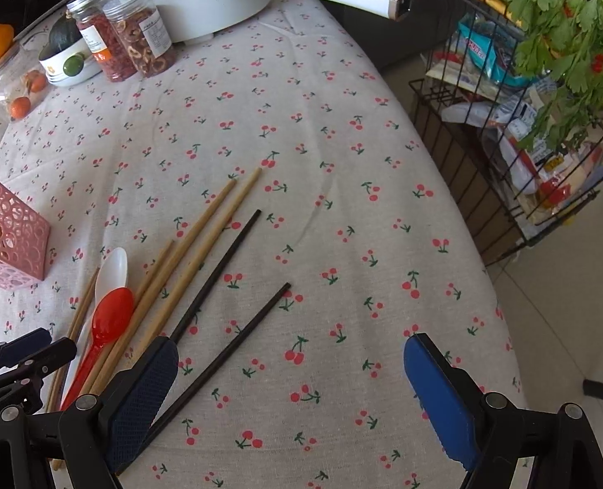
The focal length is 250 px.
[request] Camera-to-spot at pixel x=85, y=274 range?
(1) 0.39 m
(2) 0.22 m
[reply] (2) 0.22 m
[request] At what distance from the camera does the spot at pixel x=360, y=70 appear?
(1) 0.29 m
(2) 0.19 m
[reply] (1) 0.29 m
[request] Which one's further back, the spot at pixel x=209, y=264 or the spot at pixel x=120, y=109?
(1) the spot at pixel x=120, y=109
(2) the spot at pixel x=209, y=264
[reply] (1) the spot at pixel x=120, y=109
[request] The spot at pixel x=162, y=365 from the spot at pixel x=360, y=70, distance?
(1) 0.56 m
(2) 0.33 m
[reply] (2) 0.33 m
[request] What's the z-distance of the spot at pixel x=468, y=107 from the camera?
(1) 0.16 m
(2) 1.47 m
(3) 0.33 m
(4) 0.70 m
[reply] (3) 0.33 m
